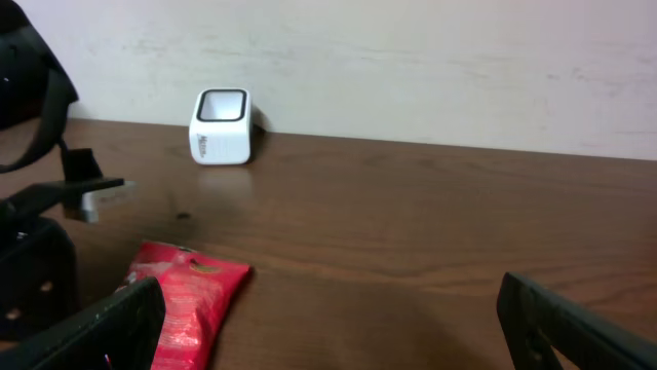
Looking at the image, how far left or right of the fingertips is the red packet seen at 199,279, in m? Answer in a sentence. The lateral move that lines the hand up with the red packet seen at 199,279 is 0.103 m to the left.
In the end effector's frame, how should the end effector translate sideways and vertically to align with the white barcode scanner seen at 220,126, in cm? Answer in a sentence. To line the gripper up with the white barcode scanner seen at 220,126 in its own frame, it should move 15.4 cm to the left and 5.3 cm down.
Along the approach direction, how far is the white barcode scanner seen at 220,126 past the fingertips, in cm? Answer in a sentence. In the gripper's forward direction, the gap from the tips to the white barcode scanner seen at 220,126 measures 39.6 cm.
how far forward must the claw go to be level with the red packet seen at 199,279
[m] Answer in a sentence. Depth-wise, along the approach, the red packet seen at 199,279 lies in front of the fingers by 0.141 m.
